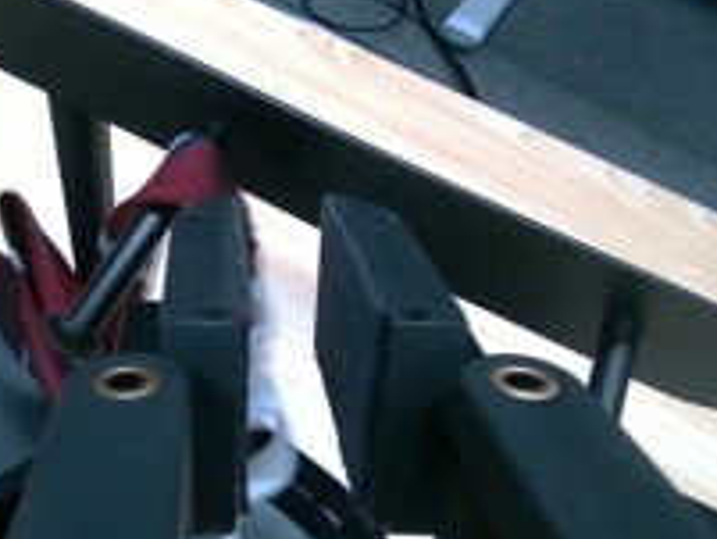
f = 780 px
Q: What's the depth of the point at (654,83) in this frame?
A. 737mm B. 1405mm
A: B.
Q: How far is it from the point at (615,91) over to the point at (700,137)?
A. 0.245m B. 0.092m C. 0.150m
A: C.
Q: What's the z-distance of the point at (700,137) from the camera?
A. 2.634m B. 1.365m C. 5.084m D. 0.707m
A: B.
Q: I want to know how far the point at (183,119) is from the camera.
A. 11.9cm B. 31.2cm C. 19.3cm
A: A.
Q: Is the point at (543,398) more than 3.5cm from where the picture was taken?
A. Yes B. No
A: A.
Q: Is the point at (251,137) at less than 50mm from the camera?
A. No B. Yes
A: A.
